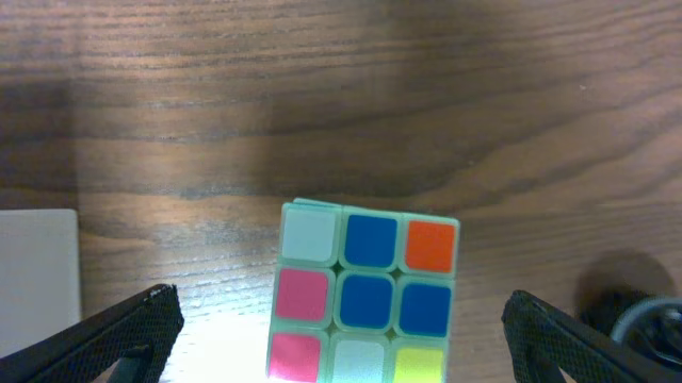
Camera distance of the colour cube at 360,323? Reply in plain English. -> The colour cube at 360,323 is at a depth of 10 cm.
